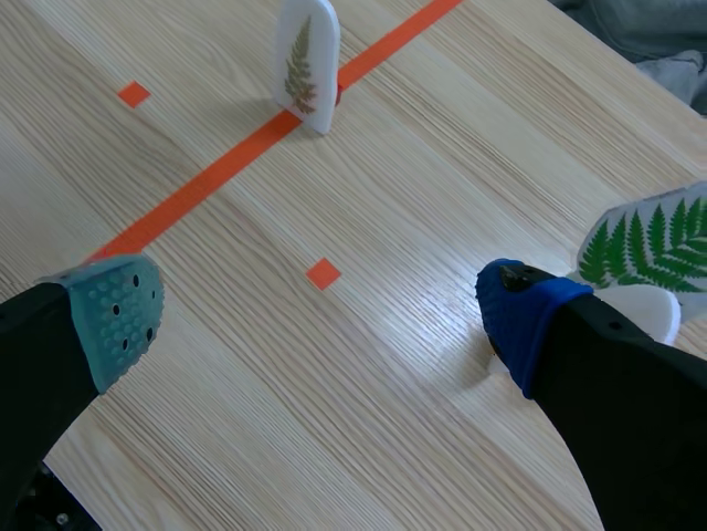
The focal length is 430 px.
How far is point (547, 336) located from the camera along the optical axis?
0.093 m

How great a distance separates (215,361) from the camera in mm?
295

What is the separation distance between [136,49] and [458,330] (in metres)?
0.360

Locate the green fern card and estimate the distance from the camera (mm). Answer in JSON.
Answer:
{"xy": [652, 249], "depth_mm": 277}

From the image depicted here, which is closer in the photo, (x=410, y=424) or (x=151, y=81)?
(x=410, y=424)

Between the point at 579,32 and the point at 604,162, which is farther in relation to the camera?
the point at 579,32

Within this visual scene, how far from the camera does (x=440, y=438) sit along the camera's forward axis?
0.299m

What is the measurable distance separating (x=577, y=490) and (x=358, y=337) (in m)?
0.187

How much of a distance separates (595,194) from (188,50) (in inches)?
15.16

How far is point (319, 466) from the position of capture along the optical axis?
11.13 inches

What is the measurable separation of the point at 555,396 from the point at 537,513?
25.8cm

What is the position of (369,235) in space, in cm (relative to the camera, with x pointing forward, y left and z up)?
(34.3, -0.7, 2.2)

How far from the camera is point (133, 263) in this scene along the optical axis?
0.330 feet

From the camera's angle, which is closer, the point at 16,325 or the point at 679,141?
the point at 16,325

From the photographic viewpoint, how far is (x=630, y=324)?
80mm

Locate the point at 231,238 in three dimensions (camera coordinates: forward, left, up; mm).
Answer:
(326, 97, 19)

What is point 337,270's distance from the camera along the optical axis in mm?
329

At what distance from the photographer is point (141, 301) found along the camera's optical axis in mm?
105
